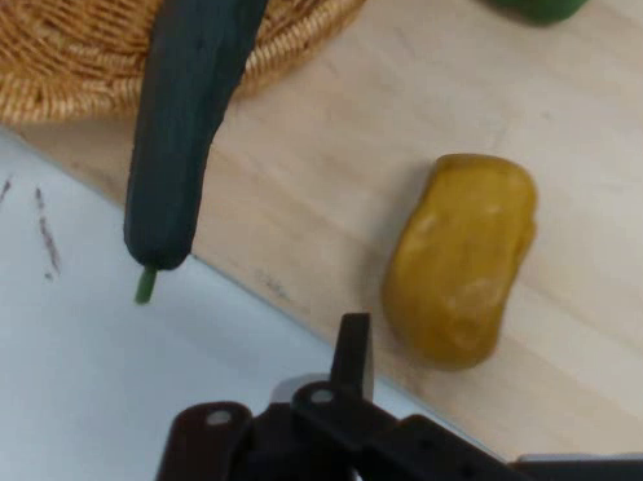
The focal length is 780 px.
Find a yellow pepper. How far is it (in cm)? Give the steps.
Location: (461, 256)
Edges: (423, 358), (494, 157)
Size in pixels = √((494 − 423)² + (358 − 157)²) = 213 px
Physical size ≈ 8.9 cm
Depth = focal length × physical size ÷ size in pixels = 780 × 8.9 ÷ 213 = 32.6 cm
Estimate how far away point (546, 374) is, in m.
0.348
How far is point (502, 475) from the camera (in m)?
0.105
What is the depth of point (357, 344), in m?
0.166
